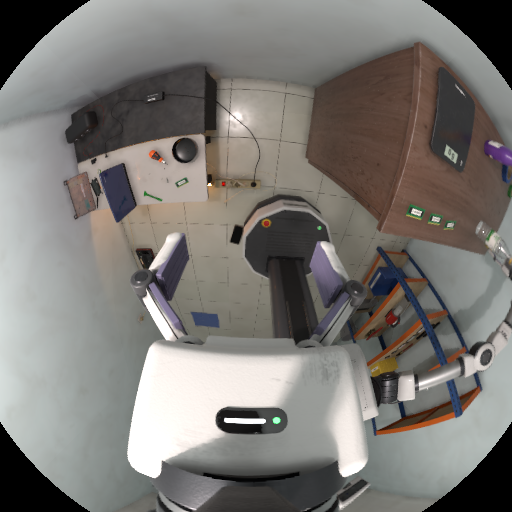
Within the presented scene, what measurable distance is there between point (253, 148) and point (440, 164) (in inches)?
36.84

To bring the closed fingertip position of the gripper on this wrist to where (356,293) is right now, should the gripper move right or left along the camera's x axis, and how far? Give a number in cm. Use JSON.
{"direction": "right", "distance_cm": 6.0}

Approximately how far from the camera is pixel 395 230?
0.348 metres

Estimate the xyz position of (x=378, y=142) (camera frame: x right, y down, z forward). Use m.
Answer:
(0.312, -0.289, 0.332)

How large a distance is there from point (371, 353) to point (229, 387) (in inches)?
96.56

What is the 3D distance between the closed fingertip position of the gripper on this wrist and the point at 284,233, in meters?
0.907

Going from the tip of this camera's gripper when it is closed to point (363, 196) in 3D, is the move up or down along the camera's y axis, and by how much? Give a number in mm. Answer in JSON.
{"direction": "up", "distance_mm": 161}

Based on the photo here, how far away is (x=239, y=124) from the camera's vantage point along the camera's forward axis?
85.0 centimetres

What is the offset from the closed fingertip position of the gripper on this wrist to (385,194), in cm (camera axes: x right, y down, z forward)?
(30.7, -13.9, 20.4)

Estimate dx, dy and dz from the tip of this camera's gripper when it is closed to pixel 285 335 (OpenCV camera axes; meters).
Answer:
(0.129, 0.341, 0.585)

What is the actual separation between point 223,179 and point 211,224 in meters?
0.352

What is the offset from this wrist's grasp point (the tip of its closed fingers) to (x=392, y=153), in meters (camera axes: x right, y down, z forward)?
(0.315, -0.229, 0.155)

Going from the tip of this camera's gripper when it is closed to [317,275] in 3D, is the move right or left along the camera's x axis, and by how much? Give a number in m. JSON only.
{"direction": "right", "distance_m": 0.049}

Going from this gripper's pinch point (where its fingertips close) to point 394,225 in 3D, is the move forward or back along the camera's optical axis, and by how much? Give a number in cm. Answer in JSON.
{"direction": "forward", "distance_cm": 20.4}

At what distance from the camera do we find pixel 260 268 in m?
1.188

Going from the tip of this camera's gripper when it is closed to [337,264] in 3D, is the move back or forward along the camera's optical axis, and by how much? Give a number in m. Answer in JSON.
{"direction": "back", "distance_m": 0.027}

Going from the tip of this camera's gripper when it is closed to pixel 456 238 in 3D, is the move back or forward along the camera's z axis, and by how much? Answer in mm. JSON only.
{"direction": "forward", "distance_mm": 216}

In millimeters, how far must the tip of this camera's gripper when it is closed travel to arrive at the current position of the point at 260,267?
1049

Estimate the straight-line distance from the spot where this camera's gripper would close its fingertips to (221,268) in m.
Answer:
1.431

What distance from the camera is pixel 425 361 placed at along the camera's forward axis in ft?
2.962
